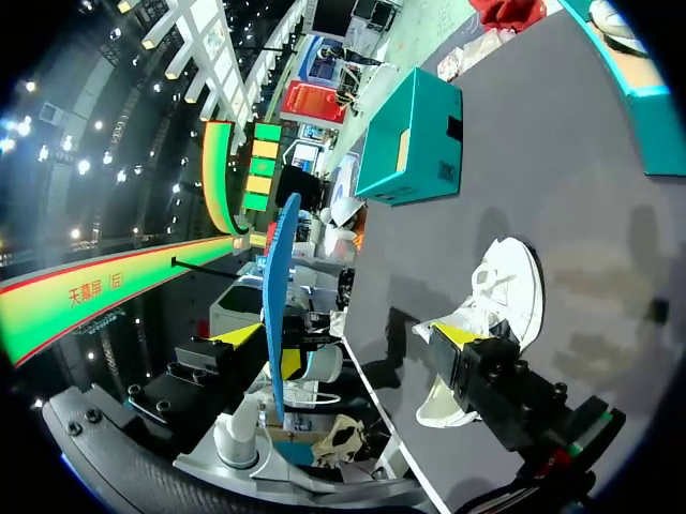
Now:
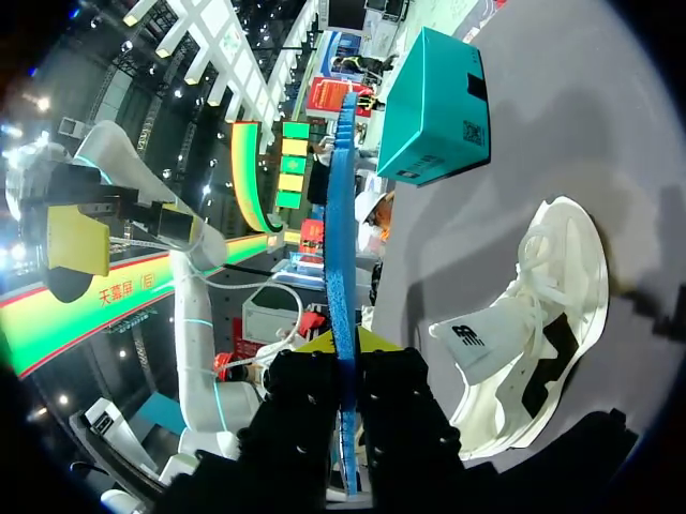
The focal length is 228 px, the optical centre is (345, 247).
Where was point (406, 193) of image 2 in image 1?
[381, 211]
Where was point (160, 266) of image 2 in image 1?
[128, 265]
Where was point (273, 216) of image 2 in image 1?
[240, 218]
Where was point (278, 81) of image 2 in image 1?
[255, 82]
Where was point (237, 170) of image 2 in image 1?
[207, 171]
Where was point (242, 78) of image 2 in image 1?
[221, 76]
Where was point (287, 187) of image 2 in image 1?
[255, 189]
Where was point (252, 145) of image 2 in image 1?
[224, 145]
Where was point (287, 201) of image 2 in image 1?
[254, 203]
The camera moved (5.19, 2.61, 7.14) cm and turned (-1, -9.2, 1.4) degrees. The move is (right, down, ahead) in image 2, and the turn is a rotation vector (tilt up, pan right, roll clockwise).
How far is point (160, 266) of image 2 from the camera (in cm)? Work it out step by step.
Same point in image 1: (128, 265)
Lens distortion: too large to triangulate
Depth by eye ≈ 426.7 cm
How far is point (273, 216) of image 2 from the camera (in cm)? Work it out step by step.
Same point in image 1: (240, 218)
Lens distortion: too large to triangulate
Depth by eye ≈ 772.1 cm
